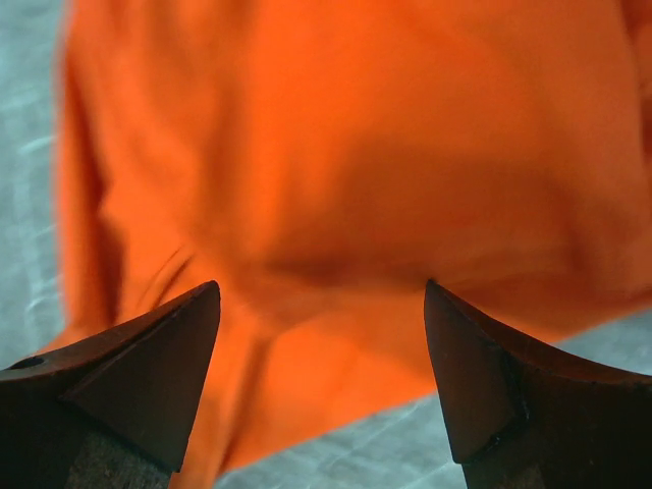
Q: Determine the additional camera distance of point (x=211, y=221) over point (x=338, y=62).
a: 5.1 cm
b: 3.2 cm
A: a
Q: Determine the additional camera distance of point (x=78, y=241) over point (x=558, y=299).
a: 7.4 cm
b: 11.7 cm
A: a
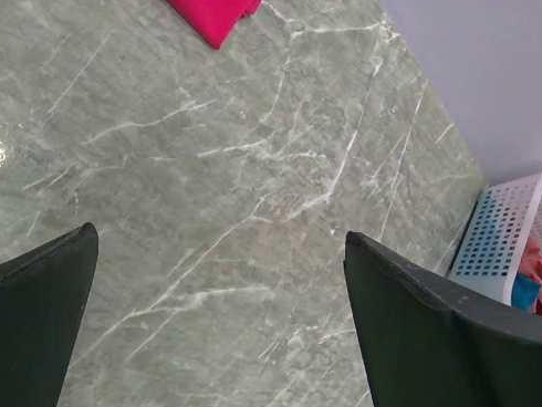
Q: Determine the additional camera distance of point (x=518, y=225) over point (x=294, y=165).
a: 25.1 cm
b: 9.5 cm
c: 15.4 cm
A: c
